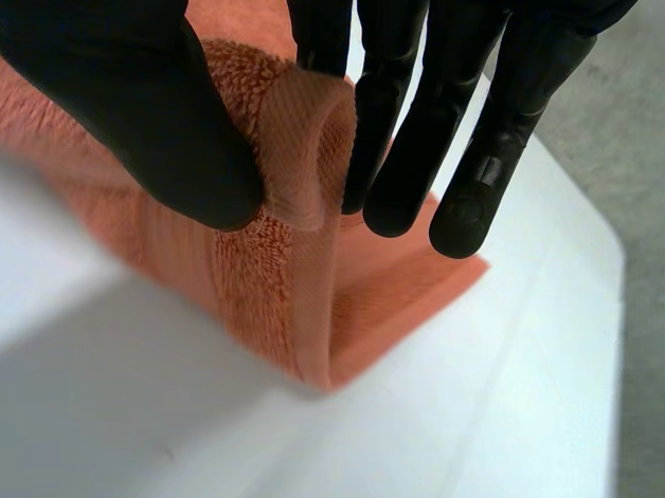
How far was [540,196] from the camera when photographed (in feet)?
1.678

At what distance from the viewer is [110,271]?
0.586 ft

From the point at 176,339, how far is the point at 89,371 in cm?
3.5

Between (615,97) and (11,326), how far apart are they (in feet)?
2.253

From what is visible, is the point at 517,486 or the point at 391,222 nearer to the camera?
the point at 391,222

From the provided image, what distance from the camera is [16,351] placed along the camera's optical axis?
14.8cm

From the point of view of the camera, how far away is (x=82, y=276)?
6.74 inches

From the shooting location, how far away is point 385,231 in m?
0.131

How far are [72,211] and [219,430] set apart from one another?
0.375 feet

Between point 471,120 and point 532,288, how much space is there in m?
0.225

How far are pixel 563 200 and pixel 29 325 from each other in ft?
1.949

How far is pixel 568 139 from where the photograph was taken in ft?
2.006

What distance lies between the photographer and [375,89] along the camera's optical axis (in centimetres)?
13.6

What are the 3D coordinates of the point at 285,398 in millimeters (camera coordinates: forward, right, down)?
(198, -22, 71)

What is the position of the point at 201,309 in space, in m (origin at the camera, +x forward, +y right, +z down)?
(0.193, -0.061, 0.028)

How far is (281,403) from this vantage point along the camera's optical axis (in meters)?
0.195

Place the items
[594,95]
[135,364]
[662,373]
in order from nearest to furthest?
[135,364]
[594,95]
[662,373]

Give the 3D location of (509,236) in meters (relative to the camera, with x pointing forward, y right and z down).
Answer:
(0.407, 0.173, -0.012)

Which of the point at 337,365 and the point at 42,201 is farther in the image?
the point at 337,365

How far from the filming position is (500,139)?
114 mm

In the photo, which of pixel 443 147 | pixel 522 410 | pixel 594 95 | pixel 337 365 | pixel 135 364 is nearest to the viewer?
pixel 443 147

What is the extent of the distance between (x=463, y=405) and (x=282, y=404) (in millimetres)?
128

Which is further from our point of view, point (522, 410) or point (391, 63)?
point (522, 410)
